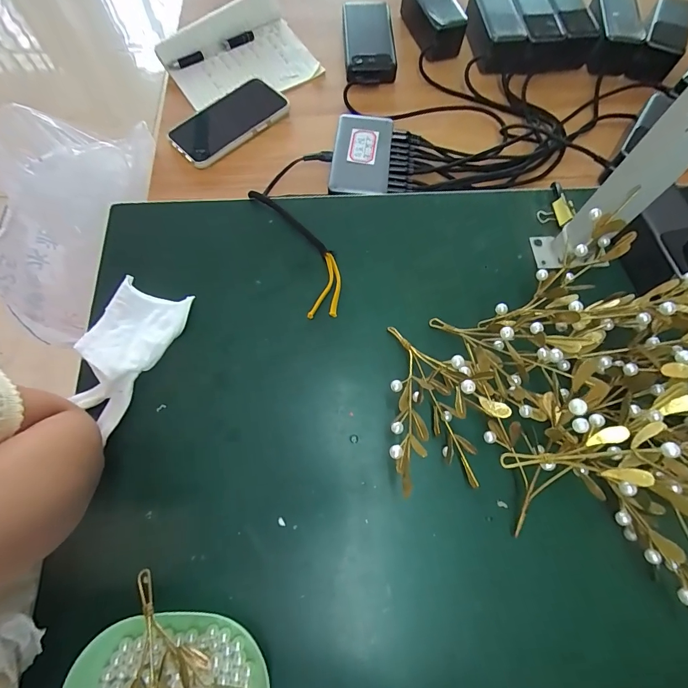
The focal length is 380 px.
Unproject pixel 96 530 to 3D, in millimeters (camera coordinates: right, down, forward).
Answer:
(-205, 155, 314)

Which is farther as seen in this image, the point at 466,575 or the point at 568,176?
the point at 568,176

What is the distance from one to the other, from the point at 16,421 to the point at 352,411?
0.818 feet

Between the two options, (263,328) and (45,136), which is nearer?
(263,328)

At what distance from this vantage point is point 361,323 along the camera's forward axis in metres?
0.391

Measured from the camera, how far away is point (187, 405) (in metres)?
0.362

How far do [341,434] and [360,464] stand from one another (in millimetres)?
32

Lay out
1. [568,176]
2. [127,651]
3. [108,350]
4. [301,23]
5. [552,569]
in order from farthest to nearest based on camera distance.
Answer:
[301,23] > [568,176] > [108,350] > [552,569] > [127,651]

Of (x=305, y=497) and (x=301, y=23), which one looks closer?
(x=305, y=497)

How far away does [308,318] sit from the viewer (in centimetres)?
38.9

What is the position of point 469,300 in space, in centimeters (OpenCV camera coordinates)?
(13.1, -4.5, 39.5)

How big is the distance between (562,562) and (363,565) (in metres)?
0.171

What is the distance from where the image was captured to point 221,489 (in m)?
0.338

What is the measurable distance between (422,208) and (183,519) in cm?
40.1

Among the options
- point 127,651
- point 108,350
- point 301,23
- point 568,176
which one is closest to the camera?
point 127,651

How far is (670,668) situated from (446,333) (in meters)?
0.318

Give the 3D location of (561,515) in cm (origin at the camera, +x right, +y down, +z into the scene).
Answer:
(19.2, 15.2, 33.4)

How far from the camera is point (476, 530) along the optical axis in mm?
328

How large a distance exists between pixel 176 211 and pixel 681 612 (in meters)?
0.617

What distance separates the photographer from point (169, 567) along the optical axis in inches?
12.30

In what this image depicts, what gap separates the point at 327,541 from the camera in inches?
12.77

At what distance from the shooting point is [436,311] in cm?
39.5

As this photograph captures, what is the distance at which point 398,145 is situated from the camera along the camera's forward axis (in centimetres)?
49.3
